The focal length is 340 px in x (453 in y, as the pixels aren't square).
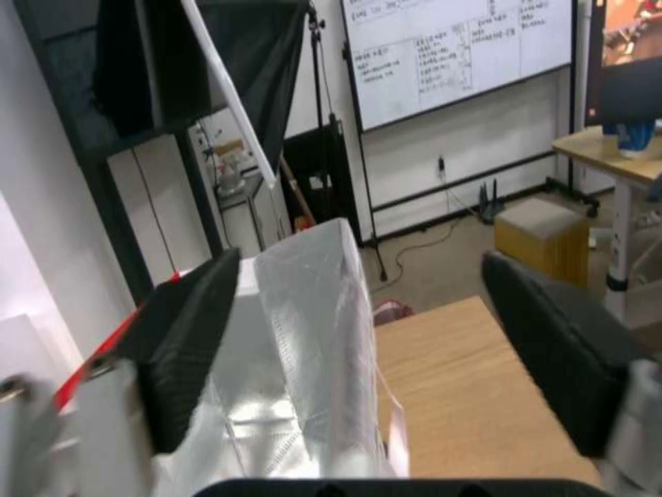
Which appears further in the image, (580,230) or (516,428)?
(580,230)

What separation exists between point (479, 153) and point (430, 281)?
1.03 m

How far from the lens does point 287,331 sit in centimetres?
37.6

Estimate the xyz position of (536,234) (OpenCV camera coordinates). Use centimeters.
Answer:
(93.2, -4.8, 152.3)

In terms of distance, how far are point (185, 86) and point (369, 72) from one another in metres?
1.48

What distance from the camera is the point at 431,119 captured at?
264.0cm

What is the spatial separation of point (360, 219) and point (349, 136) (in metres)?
0.53

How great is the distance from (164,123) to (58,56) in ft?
0.89

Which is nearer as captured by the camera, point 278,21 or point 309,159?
point 278,21

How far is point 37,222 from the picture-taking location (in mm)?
679

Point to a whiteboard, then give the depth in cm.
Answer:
[456, 56], 223.9 cm

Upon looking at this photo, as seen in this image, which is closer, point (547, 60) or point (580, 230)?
point (580, 230)

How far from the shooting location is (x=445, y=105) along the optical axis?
2.35 metres

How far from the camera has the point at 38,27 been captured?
24.89 inches

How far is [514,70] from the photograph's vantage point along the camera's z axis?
2.29 meters

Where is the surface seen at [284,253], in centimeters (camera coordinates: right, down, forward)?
(-5.1, 0.4, 35.8)

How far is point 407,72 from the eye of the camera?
7.389 feet

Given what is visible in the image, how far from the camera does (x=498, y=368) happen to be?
53.5 centimetres
